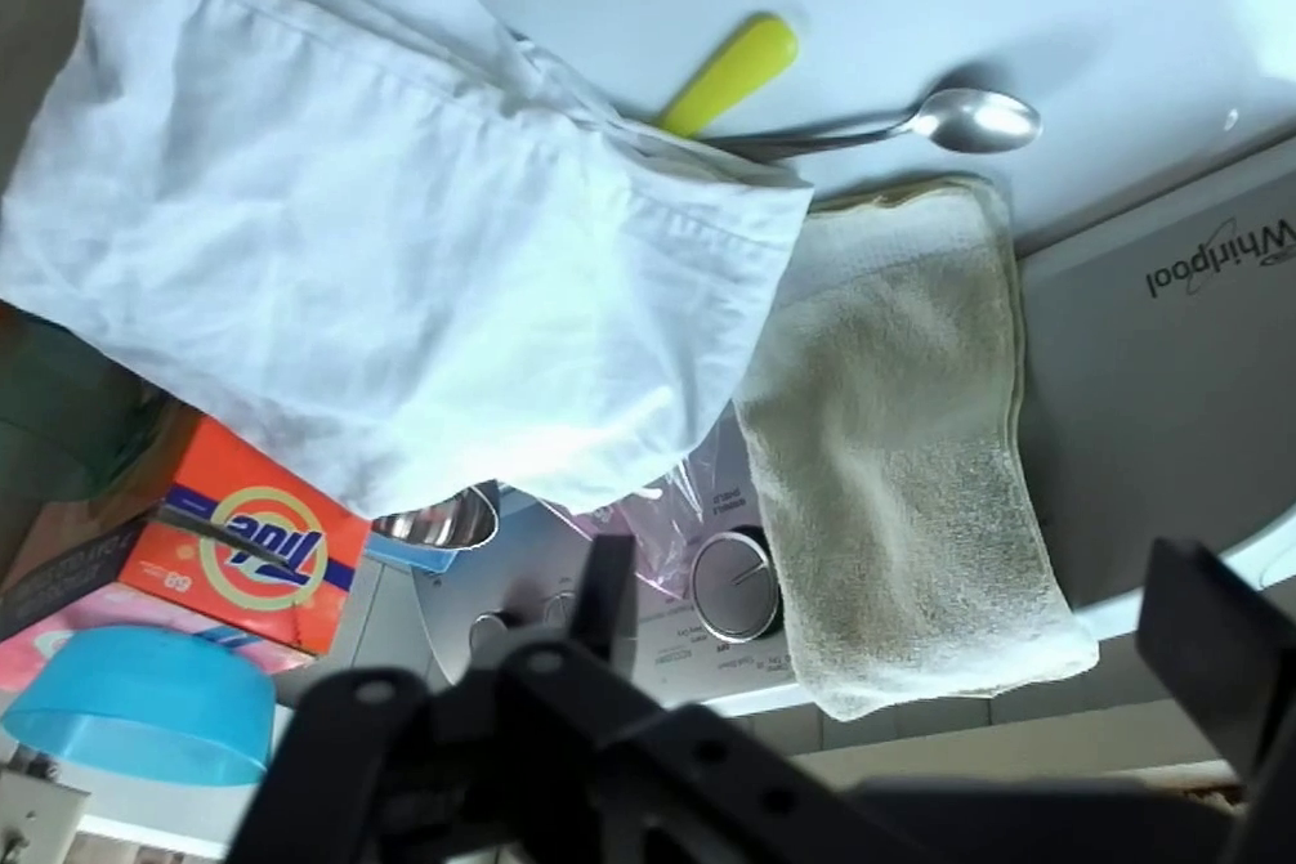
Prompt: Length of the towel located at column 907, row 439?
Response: 0.269 m

